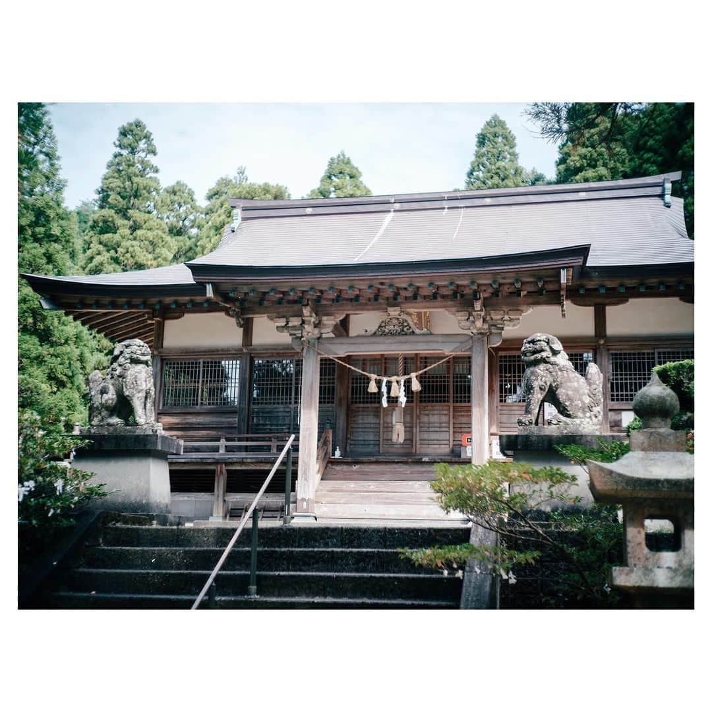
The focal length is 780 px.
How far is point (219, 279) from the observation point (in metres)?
8.70

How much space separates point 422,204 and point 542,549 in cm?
742

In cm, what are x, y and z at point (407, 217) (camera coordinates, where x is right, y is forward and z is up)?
(77, 1176, 208)

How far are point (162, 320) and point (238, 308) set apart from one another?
1.92 meters

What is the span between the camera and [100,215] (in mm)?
19734

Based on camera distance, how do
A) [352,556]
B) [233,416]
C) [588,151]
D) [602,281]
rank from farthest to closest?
[588,151] → [233,416] → [602,281] → [352,556]

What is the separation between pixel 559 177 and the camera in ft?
64.9

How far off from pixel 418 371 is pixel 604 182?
4.39 m

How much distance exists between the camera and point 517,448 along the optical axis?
6582mm

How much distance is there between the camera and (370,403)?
10.8 metres

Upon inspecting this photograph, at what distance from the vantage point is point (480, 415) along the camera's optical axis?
8.71 m

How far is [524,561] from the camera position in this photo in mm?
4895

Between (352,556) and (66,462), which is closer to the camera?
(352,556)

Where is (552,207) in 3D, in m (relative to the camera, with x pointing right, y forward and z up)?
(2.90, 11.54, 2.18)

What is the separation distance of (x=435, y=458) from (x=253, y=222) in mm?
4916

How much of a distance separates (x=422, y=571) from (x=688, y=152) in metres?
10.1

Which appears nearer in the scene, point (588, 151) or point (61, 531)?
point (61, 531)

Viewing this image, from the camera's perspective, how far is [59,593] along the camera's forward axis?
19.1ft

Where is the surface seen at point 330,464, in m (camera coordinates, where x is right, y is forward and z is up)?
(-0.34, 10.36, -1.44)

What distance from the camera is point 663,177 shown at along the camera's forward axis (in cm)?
1143

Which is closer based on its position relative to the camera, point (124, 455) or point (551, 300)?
point (124, 455)

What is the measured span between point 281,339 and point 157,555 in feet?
16.0

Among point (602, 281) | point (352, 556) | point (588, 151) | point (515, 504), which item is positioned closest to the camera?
point (515, 504)
